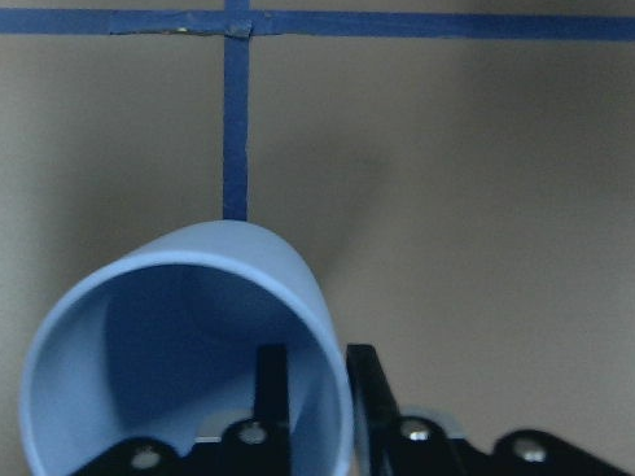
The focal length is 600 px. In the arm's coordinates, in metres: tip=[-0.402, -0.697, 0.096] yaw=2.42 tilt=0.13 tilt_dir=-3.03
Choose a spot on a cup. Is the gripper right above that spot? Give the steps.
Cup: at (112, 384)
Spot straight below the gripper: (286, 311)
Gap right in the image ≈ -0.060 m
Gap up in the image ≈ -0.012 m
Image right, in the arm's axes = (cos(yaw), sin(yaw)) = (cos(2.42), sin(2.42)) = (-0.751, 0.661)
Image up, in the arm's axes = (-sin(yaw), cos(yaw)) = (-0.661, -0.751)
Move = gap right · image right + gap up · image up = -0.060 · (-0.751, 0.661) + (-0.012) · (-0.661, -0.751) = (0.053, -0.031) m
New position = tip + move = (-0.402, -0.697) + (0.053, -0.031) = (-0.349, -0.728) m
Length of the move = √(0.053² + (-0.031)²) = 0.061 m
Lined up (within 0.02 m)? 0.061 ≥ 0.02, so no
